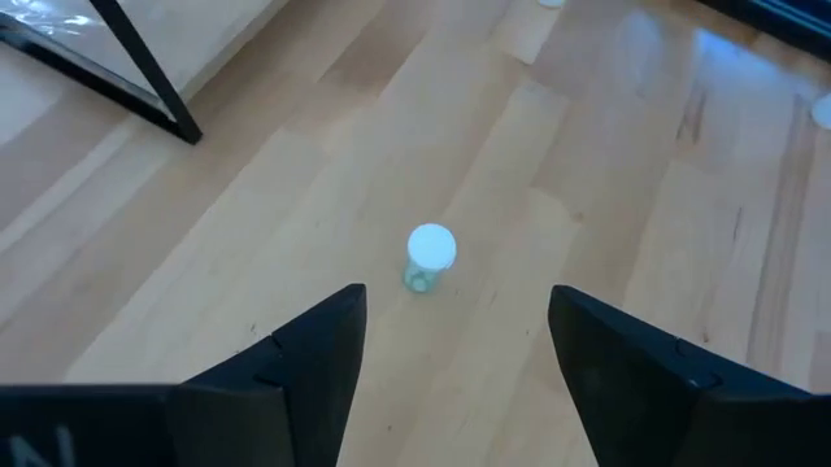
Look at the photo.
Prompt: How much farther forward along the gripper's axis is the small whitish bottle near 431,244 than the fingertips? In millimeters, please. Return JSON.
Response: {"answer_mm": 117}

